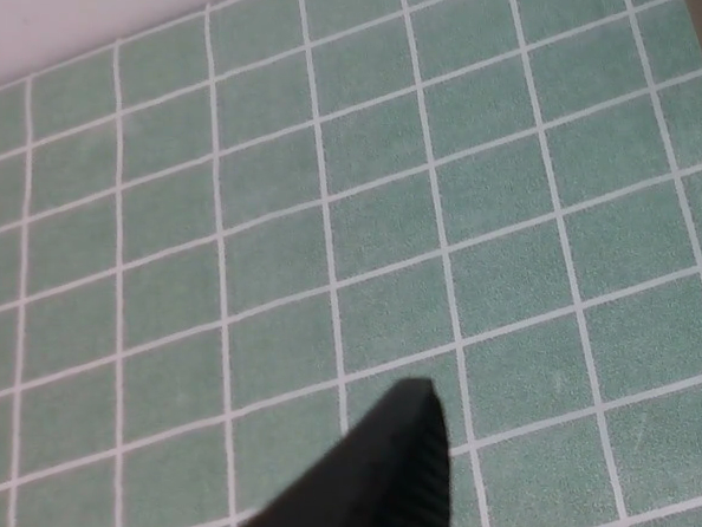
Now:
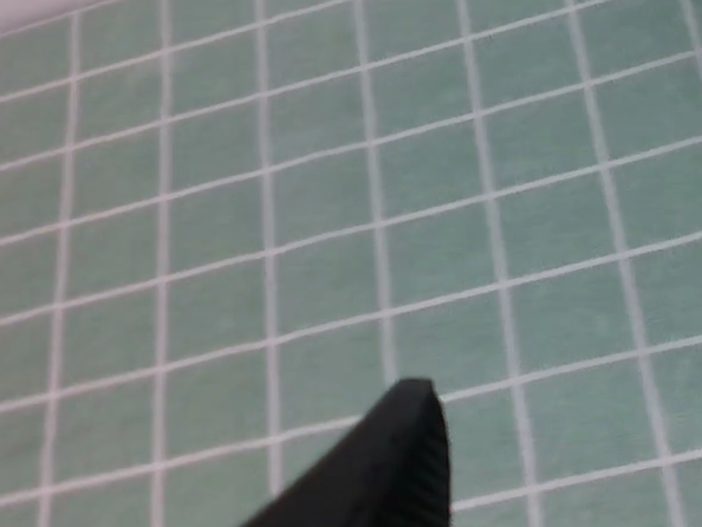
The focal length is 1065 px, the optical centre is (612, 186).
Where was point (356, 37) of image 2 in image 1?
[308, 89]
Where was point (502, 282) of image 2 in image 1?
[458, 342]
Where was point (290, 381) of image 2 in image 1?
[247, 456]
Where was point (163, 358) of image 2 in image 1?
[121, 439]
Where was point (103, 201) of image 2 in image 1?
[59, 275]
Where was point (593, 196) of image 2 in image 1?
[549, 246]
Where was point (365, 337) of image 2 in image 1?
[322, 406]
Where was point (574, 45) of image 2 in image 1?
[528, 88]
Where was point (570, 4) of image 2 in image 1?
[522, 44]
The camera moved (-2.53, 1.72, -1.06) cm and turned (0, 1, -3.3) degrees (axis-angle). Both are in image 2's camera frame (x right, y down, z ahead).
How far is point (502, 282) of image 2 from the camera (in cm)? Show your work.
Match in image 1: (458, 342)
Lens distortion: small
Without the rotation = (458, 342) rotated by (0, -1, 3.3) degrees = (430, 333)
Disparity in x = 430 - 502 = -72 px
Pixels from centre = 430 - 612 = -182 px
Depth = (focal length * move right - pixels from centre * move ahead) / disparity = (1065 * (-2.53) - (-182) * (-1.06)) / (-72) = (-2694.45 - 192.92) / (-72) = -2887.37 / (-72) = 40.1 cm
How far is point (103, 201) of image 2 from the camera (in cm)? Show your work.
Match in image 1: (59, 275)
Lens distortion: small
Without the rotation = (59, 275) rotated by (0, -1, 3.3) degrees = (31, 243)
Disparity in x = 31 - 103 = -72 px
Pixels from centre = 31 - 612 = -581 px
Depth = (focal length * move right - pixels from centre * move ahead) / disparity = (1065 * (-2.53) - (-581) * (-1.06)) / (-72) = (-2694.45 - 615.86) / (-72) = -3310.31 / (-72) = 46.0 cm
